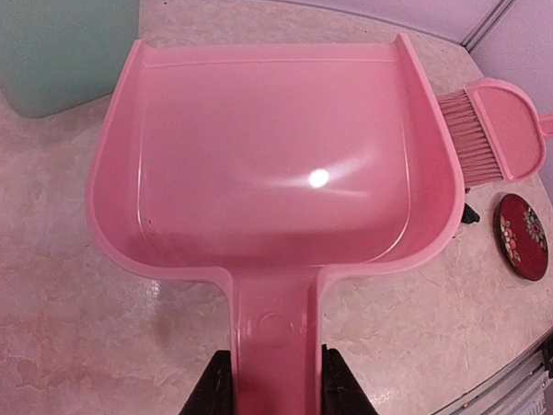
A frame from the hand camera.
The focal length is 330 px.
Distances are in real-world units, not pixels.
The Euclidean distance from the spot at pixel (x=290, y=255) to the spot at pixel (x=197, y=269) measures 0.049 meters.
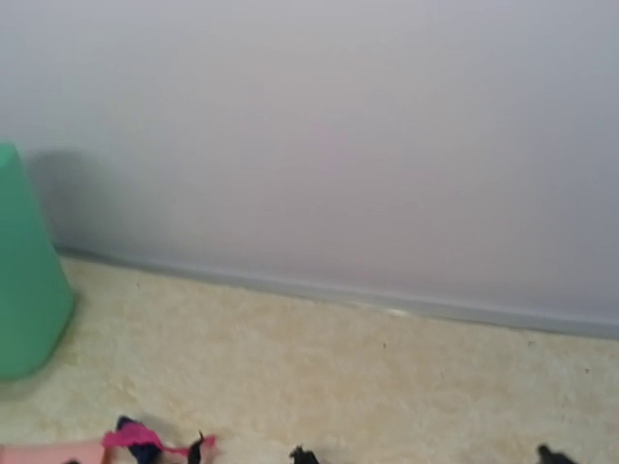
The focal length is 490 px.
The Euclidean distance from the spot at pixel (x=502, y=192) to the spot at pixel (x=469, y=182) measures 0.039 meters.
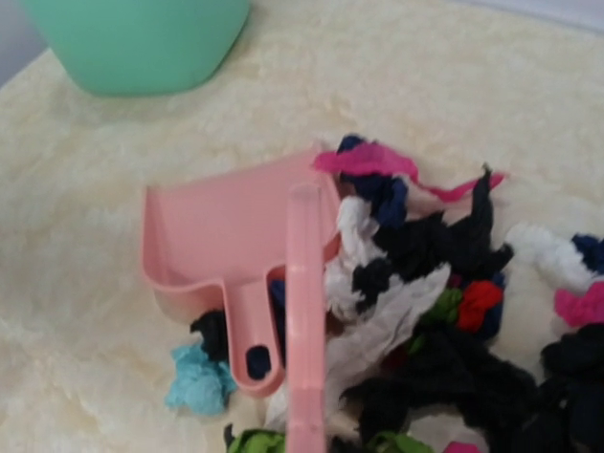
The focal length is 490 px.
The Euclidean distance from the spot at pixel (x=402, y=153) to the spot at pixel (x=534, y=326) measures 0.162 meters.
